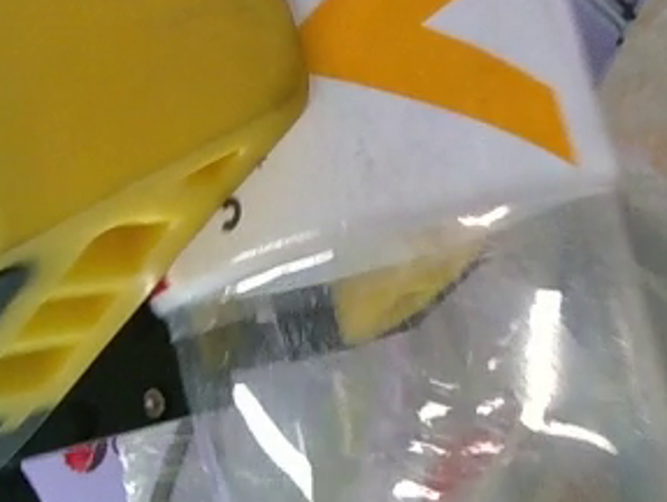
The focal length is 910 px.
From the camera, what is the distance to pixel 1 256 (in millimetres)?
90

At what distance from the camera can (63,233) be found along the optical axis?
0.093 metres

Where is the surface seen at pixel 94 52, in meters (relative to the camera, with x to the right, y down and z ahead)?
(-0.023, -0.020, 0.095)

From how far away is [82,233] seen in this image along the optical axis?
96 mm

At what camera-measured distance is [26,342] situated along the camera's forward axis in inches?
4.24

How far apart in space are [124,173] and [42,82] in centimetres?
1.1

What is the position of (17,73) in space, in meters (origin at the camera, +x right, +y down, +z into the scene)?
(-0.030, -0.017, 0.093)

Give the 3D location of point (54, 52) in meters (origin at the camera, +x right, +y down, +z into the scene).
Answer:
(-0.027, -0.019, 0.094)

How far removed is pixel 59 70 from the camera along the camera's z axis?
9.4 cm

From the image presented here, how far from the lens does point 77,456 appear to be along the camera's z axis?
0.770 meters

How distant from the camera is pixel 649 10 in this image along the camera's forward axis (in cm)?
81.5

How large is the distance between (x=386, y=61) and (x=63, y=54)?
3.2 centimetres

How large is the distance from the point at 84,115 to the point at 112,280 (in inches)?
0.81

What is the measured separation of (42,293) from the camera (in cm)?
10.0

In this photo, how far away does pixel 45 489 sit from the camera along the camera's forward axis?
0.764m
